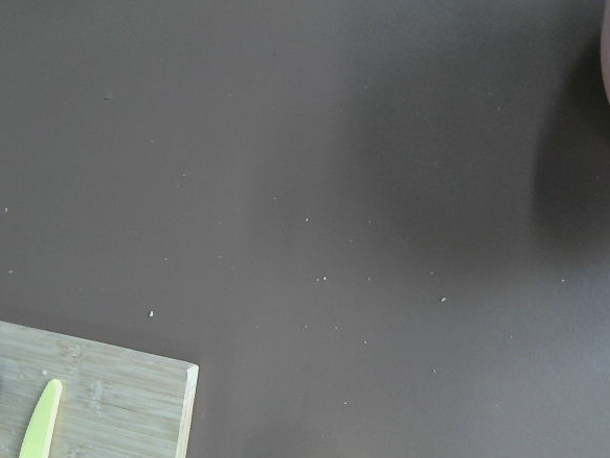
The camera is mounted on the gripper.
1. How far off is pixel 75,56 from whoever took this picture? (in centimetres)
~35.7 cm
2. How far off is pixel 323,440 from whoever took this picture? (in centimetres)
~30.3 cm
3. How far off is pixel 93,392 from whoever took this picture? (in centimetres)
~31.6 cm
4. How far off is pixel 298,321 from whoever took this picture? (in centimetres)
~31.1 cm
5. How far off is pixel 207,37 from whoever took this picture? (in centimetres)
~33.7 cm
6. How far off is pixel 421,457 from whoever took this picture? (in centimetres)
~29.1 cm
